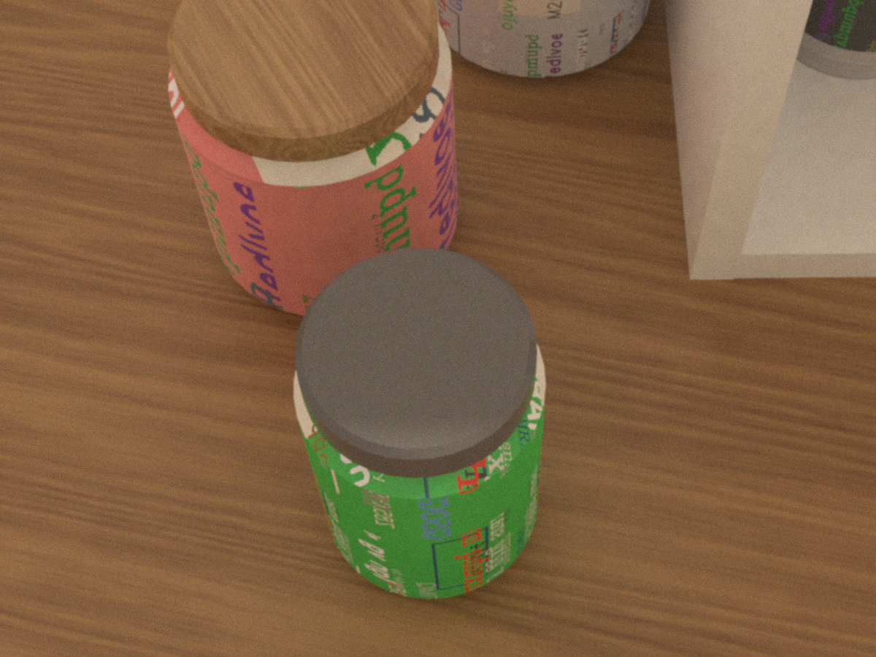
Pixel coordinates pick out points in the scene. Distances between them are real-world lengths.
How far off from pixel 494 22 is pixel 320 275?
0.120 meters

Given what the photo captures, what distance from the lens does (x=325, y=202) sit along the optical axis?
40.5 cm

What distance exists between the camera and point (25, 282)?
0.482 meters

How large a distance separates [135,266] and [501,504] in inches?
7.16

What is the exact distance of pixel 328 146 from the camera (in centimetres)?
38.9

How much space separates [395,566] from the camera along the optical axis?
39.3cm

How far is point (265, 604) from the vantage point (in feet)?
1.380

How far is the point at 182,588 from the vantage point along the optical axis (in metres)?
0.424

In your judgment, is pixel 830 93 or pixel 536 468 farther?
pixel 830 93

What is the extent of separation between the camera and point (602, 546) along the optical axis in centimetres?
42.6

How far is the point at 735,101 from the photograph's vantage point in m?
0.389

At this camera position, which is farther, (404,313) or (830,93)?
(830,93)

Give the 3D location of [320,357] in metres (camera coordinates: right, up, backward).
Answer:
(-0.030, -0.007, -0.345)

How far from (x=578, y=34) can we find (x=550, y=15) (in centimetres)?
1.6

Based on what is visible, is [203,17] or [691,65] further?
[691,65]

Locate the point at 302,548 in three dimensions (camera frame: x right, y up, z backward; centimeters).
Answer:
(-4.2, -6.9, -42.9)

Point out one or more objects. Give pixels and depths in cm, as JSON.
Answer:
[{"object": "jar", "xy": [314, 134], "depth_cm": 38.4}]

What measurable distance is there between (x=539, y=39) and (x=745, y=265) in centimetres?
11.0
